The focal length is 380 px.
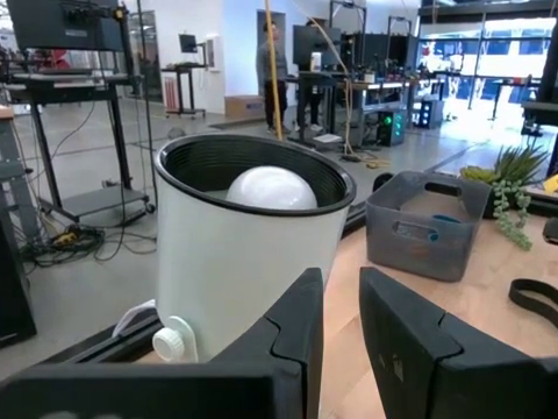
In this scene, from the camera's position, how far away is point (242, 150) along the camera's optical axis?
0.804 feet

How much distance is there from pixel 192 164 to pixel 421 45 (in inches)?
223.25

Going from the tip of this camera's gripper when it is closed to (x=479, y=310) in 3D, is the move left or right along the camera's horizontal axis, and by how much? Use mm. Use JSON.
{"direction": "right", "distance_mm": 199}

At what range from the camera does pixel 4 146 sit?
6.821ft

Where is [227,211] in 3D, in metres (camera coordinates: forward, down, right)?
(0.162, 0.001, -0.022)

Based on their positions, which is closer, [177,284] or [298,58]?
[177,284]

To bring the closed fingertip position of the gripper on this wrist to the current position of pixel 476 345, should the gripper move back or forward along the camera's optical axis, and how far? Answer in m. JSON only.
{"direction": "back", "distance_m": 0.050}

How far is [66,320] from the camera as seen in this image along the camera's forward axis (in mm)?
1696

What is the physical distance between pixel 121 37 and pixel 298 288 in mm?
2552

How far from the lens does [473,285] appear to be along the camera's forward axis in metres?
0.434

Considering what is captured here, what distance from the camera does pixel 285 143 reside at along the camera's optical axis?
0.252 metres

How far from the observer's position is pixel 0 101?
7.249ft

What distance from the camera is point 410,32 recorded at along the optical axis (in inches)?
192.66

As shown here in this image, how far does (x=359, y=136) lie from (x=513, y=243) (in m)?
4.448

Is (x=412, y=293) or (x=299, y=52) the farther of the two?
(x=299, y=52)

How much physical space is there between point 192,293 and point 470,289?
363 millimetres

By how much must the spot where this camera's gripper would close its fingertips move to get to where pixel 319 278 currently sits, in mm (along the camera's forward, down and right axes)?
(-13, -3, -7)

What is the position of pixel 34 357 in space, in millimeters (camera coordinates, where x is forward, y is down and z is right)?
(1487, 569, -937)

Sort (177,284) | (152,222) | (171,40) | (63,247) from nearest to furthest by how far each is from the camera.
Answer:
(177,284)
(63,247)
(152,222)
(171,40)

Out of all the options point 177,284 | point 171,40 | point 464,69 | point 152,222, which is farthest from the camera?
point 171,40

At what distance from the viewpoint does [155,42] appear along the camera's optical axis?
568.9 cm

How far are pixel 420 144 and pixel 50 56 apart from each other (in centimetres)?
413.9

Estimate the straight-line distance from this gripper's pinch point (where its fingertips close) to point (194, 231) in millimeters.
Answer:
85

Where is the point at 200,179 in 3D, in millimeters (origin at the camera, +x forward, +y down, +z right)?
(232, -18, -47)

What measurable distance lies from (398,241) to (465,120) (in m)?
5.243

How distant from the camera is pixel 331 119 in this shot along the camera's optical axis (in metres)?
4.890

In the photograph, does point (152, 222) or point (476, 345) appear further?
point (152, 222)
